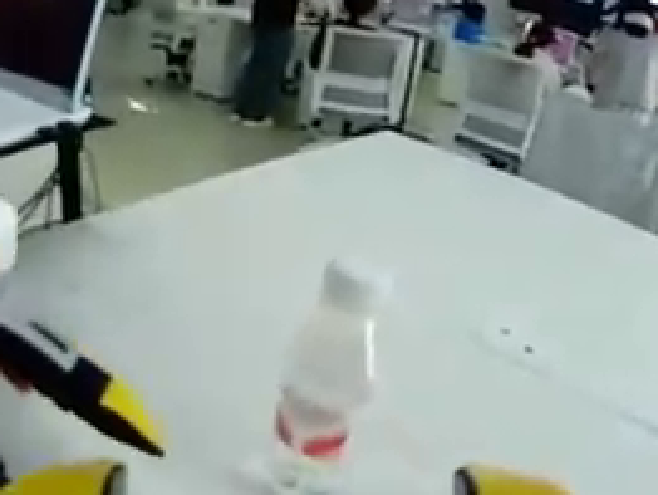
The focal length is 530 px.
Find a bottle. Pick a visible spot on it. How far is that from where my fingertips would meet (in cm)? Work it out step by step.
Where the fingertips would meet: at (326, 455), depth: about 12.8 cm
Bottle: at (327, 378), depth: about 25.4 cm
Forward = object depth - fingertip depth = 25.4 - 12.8 = 12.6 cm
Right of the fingertips: about 1.1 cm
Down from the fingertips: about 1.3 cm
Distance = sqrt(forward^2 + right^2 + down^2) = sqrt(12.6^2 + 1.1^2 + 1.3^2) = 12.7 cm
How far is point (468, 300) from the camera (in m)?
0.567
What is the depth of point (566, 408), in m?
0.413
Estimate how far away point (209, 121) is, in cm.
367.7
